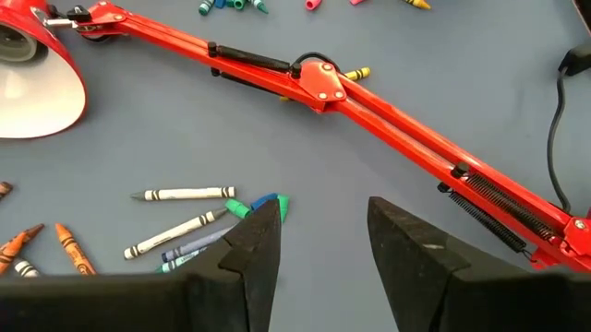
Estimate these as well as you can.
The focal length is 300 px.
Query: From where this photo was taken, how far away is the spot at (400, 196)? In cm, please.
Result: 26.2cm.
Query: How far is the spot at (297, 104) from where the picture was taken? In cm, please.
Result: 28.9cm.
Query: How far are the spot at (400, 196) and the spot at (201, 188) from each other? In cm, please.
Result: 17.4cm.
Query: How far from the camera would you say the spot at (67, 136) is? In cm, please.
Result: 28.1cm.
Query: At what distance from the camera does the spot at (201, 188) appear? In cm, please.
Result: 26.5cm.
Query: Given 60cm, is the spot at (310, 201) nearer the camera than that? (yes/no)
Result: Yes.
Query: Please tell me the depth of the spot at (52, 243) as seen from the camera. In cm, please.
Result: 25.2cm.
